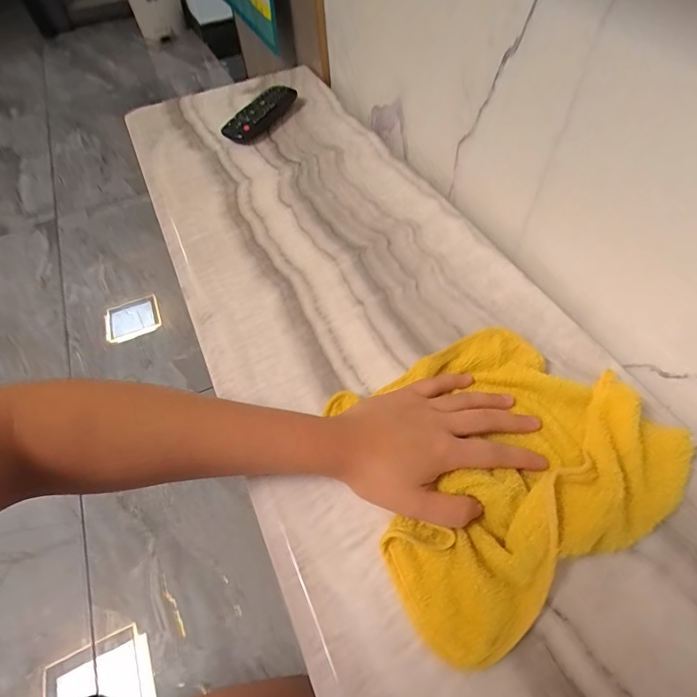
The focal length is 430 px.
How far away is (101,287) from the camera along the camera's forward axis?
1.146 metres

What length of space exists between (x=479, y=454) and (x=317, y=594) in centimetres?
14.1

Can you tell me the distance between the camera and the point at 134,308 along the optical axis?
1.084 meters

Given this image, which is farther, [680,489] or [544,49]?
[544,49]

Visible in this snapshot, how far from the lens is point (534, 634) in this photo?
0.827ft

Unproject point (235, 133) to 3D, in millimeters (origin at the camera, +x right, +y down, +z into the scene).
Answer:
(-163, -308, 613)

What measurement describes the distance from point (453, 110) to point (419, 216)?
11.3cm

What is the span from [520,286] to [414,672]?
0.324 metres

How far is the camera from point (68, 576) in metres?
0.716

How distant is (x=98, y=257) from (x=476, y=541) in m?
1.248

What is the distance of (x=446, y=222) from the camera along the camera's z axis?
0.480 metres

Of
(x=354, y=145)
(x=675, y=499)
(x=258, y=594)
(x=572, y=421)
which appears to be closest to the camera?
(x=675, y=499)

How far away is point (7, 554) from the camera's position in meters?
0.725

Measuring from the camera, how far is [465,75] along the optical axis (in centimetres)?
42.2

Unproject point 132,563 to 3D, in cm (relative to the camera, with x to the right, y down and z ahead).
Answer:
(-36.2, 36.0, 71.6)

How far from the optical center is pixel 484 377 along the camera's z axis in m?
0.345

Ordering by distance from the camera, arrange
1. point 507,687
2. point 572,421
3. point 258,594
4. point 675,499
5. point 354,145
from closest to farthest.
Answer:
point 507,687, point 675,499, point 572,421, point 354,145, point 258,594

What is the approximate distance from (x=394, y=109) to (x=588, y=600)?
57.5cm

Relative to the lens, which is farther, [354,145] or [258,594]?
[258,594]

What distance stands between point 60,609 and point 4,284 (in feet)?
3.153

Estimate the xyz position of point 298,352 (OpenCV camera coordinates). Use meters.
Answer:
(-0.044, 0.004, 0.383)

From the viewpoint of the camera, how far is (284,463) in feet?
0.922
